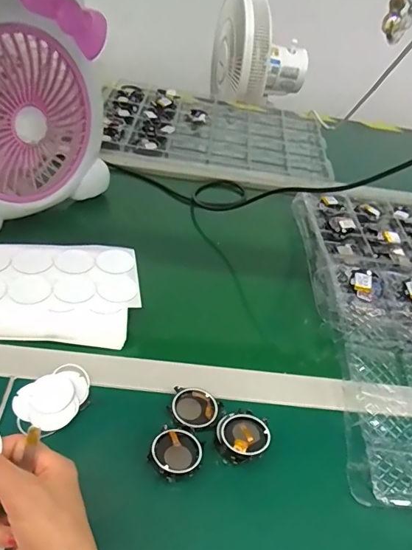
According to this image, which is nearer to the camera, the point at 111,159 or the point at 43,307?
the point at 43,307

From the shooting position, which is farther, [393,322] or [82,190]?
[82,190]

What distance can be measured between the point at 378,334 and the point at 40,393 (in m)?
0.371

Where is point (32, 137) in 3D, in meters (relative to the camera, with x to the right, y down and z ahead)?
(-0.208, -0.157, 0.548)

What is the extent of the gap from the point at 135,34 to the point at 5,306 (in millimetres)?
1108

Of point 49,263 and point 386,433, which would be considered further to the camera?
point 49,263

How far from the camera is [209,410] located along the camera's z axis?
41.2cm

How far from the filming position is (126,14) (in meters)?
1.260

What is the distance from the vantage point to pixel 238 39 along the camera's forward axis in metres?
1.105

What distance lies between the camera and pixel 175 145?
824 millimetres

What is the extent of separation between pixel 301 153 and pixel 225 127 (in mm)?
157

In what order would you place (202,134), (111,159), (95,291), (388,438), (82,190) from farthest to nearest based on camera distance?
(202,134) > (111,159) > (82,190) > (95,291) > (388,438)

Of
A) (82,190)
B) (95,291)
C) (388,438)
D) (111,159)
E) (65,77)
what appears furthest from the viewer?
(111,159)

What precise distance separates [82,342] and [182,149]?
467 millimetres

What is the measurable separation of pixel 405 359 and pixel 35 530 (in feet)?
1.370

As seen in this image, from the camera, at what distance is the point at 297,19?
1.478 metres

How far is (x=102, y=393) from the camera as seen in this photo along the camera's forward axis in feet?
1.356

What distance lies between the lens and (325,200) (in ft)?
2.449

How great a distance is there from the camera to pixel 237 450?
1.195ft

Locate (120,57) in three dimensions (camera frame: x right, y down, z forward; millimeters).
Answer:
(-247, -596, 1364)

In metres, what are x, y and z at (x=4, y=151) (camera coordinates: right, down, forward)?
(-0.235, -0.137, 0.530)

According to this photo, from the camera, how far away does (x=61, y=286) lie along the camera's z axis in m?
0.474

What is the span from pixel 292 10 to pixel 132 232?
3.554 ft
